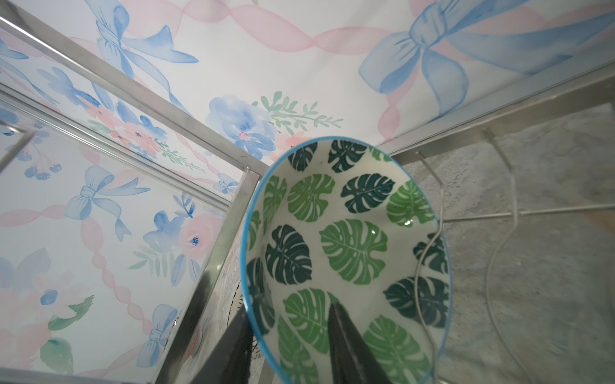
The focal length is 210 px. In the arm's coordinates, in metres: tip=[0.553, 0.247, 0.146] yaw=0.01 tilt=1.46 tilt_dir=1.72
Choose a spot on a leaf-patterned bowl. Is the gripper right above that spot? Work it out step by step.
Leaf-patterned bowl: pixel (340, 228)
Where the gripper would land: (288, 314)
Gap right in the picture: about 0.010 m
Gap up in the picture: about 0.066 m
Picture right, in the arm's axes = (cos(yaw), sin(yaw)) = (cos(0.01), sin(0.01)) = (1.000, 0.010)
Picture up, in the arm's axes = (-sin(yaw), cos(yaw)) = (-0.010, 1.000)
Move = gap right * picture right + gap up * picture up = 0.010 * (1.000, 0.010) + 0.066 * (-0.010, 1.000) = (0.009, 0.066) m
Goal = tip + move = (0.553, 0.247) + (0.009, 0.066) = (0.562, 0.313) m
Length of the move = sqrt(0.009^2 + 0.066^2) = 0.067 m
Lined up (within 0.02 m)? 0.067 >= 0.02, so no
